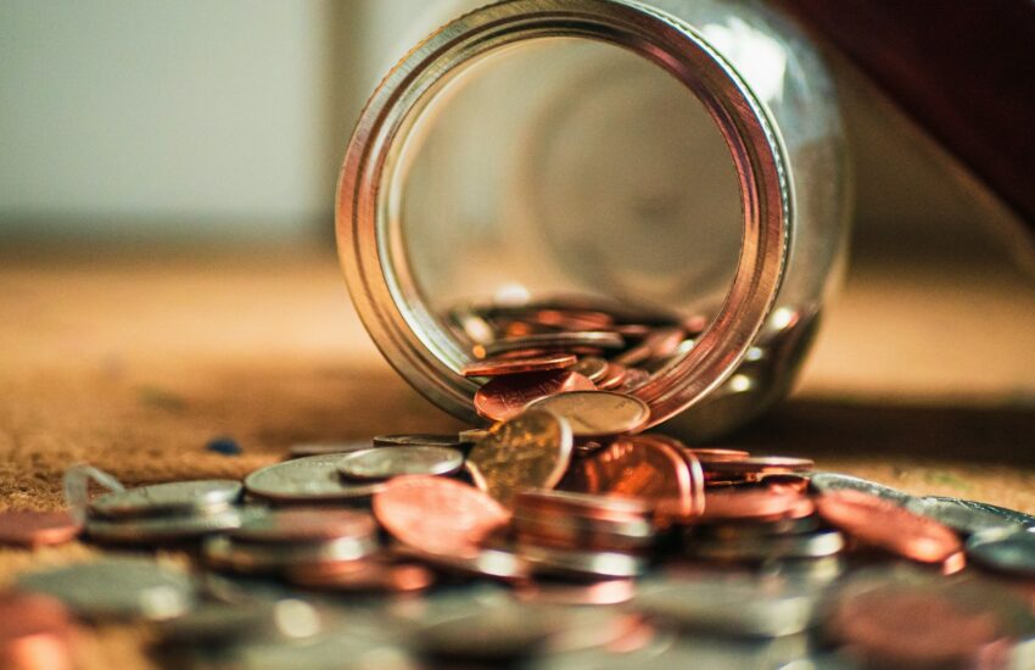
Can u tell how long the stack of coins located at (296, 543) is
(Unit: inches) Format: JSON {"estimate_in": 0.9}
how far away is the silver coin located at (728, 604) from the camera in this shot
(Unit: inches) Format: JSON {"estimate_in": 7.7}
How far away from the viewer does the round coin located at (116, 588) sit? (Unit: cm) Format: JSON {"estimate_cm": 20.2}
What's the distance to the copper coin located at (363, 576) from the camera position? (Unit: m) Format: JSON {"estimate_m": 0.204}
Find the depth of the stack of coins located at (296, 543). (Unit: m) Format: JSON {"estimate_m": 0.206}
